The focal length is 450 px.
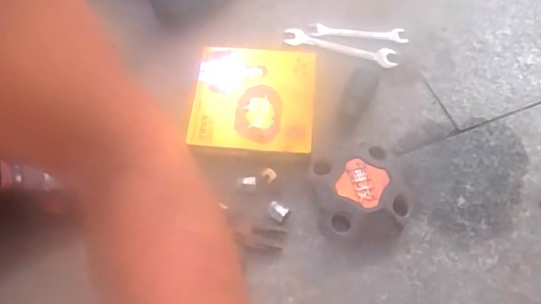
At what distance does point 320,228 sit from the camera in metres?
0.504

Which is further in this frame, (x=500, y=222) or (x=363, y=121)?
(x=363, y=121)

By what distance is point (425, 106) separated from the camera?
23.15 inches

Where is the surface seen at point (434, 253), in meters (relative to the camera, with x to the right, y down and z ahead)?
(0.184, 0.114, 0.505)

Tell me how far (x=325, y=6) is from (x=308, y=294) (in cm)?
40.8

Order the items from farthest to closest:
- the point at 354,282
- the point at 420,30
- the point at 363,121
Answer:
the point at 420,30 > the point at 363,121 > the point at 354,282

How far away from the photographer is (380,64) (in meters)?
0.621

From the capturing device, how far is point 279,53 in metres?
0.596

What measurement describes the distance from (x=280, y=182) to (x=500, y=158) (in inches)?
10.85

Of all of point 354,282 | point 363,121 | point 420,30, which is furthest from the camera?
point 420,30

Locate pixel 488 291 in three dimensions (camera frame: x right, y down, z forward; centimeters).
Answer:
(23.5, 15.0, 48.4)

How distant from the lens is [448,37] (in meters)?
0.635

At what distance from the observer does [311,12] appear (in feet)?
2.166

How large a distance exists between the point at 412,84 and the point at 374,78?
51 millimetres

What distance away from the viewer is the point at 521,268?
19.50 inches

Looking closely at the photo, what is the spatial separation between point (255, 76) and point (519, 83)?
0.351 metres

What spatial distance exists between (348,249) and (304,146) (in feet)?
0.420

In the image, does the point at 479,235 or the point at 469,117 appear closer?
the point at 479,235

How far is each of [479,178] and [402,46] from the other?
21.1 centimetres

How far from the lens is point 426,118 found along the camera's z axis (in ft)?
1.909

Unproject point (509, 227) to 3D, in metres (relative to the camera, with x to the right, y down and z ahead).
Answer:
(0.273, 0.087, 0.516)

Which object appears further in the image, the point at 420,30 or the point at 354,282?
the point at 420,30

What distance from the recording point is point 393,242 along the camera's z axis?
504 millimetres
